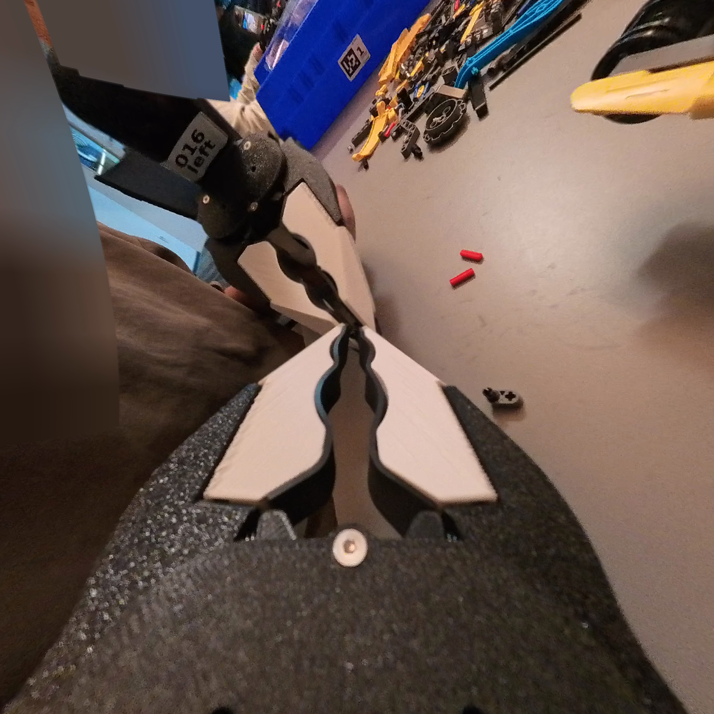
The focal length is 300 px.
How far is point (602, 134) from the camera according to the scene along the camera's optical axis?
173mm

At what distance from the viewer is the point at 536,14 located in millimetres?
235

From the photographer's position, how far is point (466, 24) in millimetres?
308

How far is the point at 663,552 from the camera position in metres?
0.10

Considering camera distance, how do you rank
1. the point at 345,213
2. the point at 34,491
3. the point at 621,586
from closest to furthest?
1. the point at 621,586
2. the point at 34,491
3. the point at 345,213

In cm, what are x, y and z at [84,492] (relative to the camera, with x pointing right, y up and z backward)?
(-14.3, -7.2, -15.8)

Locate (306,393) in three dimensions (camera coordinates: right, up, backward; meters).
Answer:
(-0.015, -0.011, -0.092)

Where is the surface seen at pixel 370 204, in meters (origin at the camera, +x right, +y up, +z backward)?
(0.014, 0.159, -0.313)

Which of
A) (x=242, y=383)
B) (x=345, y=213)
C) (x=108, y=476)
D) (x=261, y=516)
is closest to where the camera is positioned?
(x=261, y=516)

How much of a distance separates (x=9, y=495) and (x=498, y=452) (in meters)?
0.21

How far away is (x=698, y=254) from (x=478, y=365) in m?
0.10

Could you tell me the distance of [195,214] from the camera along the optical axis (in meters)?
0.99

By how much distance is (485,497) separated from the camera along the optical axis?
0.210 ft

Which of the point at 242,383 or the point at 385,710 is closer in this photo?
the point at 385,710

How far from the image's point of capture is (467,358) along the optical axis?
177 millimetres

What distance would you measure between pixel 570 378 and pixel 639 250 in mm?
68

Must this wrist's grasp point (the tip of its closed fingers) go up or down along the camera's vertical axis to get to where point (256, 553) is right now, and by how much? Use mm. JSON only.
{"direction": "down", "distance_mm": 48}

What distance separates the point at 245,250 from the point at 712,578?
247 mm

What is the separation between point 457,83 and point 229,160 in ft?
0.74

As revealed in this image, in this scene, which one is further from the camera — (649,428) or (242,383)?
(242,383)

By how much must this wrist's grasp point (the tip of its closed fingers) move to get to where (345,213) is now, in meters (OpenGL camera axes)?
(-0.008, 0.086, -0.056)

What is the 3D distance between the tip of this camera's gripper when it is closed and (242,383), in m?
0.17

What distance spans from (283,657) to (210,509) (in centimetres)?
3.1

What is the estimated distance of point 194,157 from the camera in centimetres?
18.4

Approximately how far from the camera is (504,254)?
187 mm

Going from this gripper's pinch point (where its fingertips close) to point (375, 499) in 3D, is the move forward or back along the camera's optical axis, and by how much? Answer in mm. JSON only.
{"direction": "back", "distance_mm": 72}
